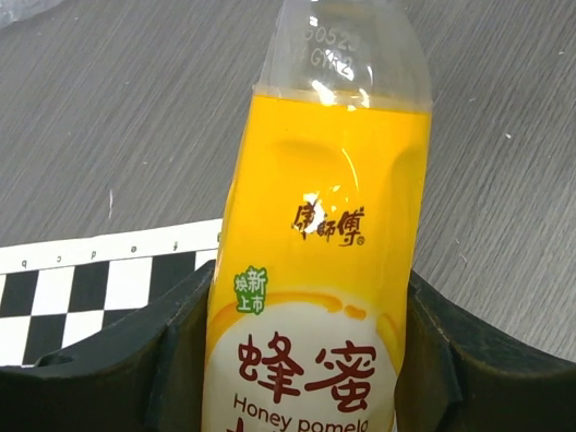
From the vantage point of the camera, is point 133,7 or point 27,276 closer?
point 27,276

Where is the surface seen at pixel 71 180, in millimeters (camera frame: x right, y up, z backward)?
(-182, 30, -406)

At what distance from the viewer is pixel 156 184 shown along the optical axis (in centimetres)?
36.6

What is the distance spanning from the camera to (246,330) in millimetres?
95

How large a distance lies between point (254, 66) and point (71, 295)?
0.733 feet

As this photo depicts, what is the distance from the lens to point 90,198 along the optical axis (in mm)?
390

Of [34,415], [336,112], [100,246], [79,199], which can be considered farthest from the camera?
[79,199]

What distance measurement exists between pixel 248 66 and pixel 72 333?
0.785ft

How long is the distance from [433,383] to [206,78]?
1.115 ft

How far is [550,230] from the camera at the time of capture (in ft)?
0.804

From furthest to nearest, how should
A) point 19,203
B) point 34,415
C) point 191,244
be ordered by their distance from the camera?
point 19,203 > point 191,244 > point 34,415

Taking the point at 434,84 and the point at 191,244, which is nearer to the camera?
the point at 434,84

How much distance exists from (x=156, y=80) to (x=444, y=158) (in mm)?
252

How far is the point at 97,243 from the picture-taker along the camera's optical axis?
14.52 inches

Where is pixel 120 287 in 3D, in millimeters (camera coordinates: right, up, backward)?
(-121, -52, -347)

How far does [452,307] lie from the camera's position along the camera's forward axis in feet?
0.329

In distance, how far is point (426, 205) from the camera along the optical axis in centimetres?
27.7

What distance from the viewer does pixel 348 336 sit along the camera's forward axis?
0.300 feet

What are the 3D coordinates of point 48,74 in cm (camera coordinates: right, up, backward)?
(-23.2, 13.7, -46.7)

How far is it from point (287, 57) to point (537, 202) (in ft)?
0.694

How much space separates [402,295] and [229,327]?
3.6cm

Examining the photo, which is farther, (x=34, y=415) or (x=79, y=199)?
(x=79, y=199)

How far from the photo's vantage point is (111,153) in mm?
397
